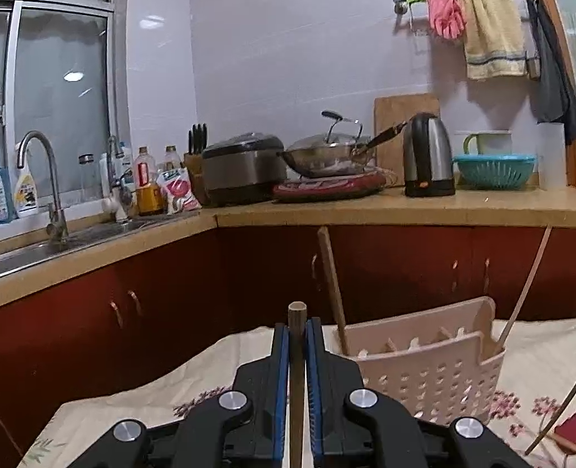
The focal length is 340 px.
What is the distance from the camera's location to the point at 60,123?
1220mm

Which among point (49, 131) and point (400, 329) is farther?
point (49, 131)

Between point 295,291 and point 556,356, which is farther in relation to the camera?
point 295,291

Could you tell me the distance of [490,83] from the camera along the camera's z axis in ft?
3.356

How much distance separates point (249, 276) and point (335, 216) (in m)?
0.356

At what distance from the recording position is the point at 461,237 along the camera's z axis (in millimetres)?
696

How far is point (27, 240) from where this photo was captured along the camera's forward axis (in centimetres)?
95.6

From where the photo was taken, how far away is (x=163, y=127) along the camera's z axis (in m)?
1.541

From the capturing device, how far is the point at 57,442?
0.330 m

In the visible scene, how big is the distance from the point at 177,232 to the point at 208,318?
28.8 centimetres

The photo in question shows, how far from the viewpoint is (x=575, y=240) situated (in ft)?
1.833

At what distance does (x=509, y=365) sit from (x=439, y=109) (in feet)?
3.323

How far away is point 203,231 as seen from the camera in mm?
1002

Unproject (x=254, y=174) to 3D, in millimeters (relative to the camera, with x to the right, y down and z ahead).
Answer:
(-113, -202, 1143)

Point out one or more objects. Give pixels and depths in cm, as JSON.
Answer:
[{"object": "floral tablecloth", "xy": [85, 423], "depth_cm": 38.1}, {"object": "pink perforated plastic caddy", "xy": [426, 374], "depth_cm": 27.7}]

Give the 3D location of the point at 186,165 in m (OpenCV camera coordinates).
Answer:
(-0.411, -0.279, 1.327)

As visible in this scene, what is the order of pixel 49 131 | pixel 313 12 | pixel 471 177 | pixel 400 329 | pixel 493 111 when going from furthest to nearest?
1. pixel 313 12
2. pixel 49 131
3. pixel 493 111
4. pixel 471 177
5. pixel 400 329

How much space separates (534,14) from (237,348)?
1440 mm
